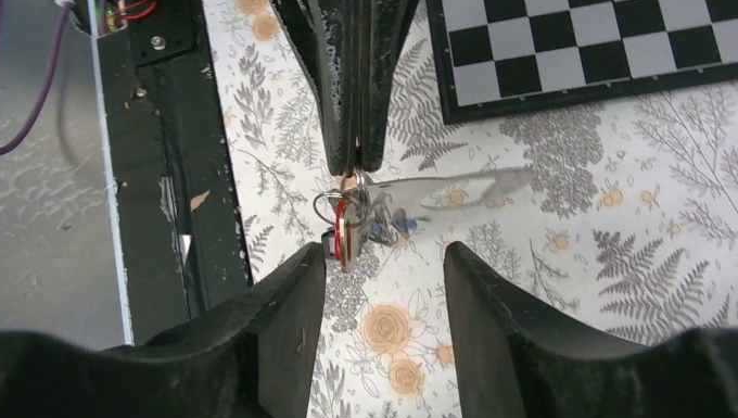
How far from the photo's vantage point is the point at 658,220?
37.5cm

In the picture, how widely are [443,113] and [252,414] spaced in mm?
358

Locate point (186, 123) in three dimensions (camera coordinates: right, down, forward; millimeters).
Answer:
(-182, -86, 472)

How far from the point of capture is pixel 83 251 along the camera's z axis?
470 millimetres

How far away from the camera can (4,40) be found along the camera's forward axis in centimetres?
53.4

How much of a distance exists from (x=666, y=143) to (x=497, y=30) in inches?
6.81

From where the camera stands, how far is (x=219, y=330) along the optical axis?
0.08 m

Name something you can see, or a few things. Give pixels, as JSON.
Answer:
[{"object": "red tag", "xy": [342, 224]}]

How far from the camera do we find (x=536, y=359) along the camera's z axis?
0.202ft

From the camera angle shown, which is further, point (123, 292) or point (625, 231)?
point (123, 292)

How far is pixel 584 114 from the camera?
39.9 cm

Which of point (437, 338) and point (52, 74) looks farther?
point (52, 74)

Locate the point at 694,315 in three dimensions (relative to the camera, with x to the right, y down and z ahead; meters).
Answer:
(0.256, 0.084, 0.359)

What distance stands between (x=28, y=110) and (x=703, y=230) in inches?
26.20

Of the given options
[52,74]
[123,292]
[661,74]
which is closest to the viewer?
[661,74]

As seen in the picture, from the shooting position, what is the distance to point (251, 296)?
0.328 ft

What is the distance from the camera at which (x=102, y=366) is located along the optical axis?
0.140 ft

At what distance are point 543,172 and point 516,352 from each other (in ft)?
1.17
